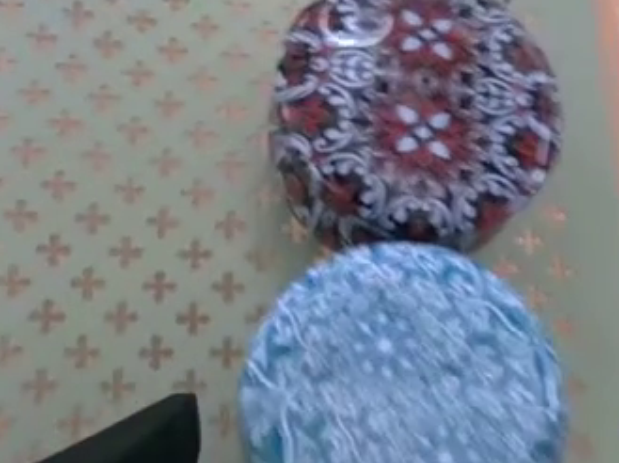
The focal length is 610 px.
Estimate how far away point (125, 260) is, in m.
0.144
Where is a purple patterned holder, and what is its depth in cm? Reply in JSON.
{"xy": [414, 113], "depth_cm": 12.4}
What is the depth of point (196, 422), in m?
0.106
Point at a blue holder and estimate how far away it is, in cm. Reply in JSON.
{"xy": [403, 403], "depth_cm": 11.0}
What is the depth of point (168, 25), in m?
0.161
